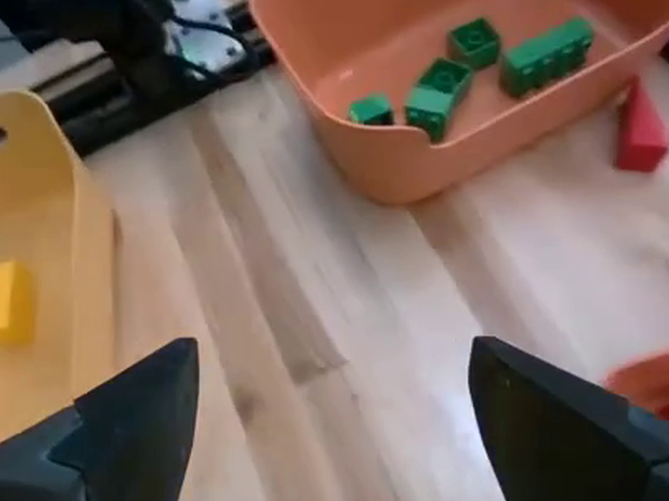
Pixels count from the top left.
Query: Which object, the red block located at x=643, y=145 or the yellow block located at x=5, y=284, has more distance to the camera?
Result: the yellow block
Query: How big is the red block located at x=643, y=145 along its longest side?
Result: approx. 4.8 cm
